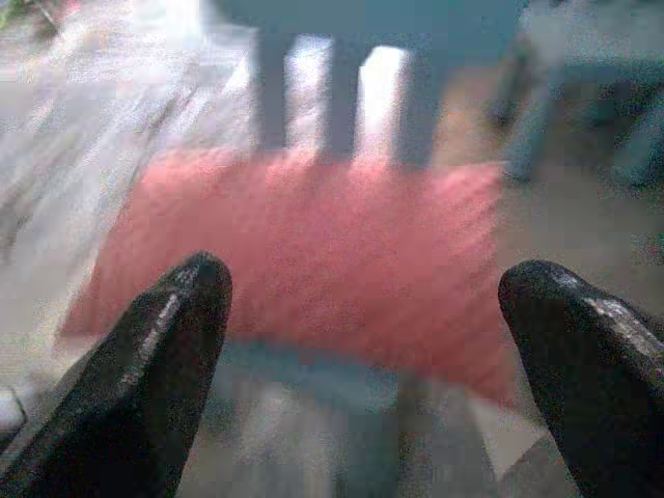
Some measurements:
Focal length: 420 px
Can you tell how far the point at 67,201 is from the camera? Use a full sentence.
From the lens, the point at 67,201 is about 104.1 centimetres away.

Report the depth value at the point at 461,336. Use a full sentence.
The point at 461,336 appears at a camera distance of 35.3 centimetres.

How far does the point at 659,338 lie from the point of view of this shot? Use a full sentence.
The point at 659,338 lies at roughly 6.7 centimetres from the camera.

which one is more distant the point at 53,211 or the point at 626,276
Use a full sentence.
Between the point at 626,276 and the point at 53,211, the one that lies farther from the camera is the point at 53,211.

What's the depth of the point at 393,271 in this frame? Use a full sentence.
From the viewpoint of this photo, the point at 393,271 is 36.7 centimetres away.

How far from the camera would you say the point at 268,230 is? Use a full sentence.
The point at 268,230 lies at roughly 39.8 centimetres from the camera.

